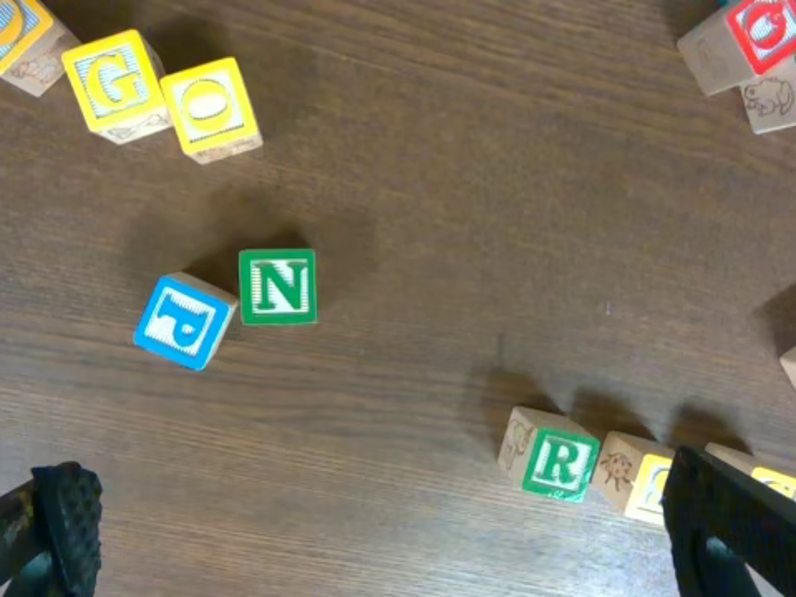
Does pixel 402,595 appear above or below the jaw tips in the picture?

below

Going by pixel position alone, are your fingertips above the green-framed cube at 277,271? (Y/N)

N

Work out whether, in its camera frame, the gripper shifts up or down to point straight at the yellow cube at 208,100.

up

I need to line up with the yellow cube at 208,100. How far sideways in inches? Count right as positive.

-2.4

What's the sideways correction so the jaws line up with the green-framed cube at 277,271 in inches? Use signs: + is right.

-1.4

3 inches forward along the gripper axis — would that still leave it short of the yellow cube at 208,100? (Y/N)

Y

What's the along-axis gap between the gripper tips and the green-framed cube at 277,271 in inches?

5.1

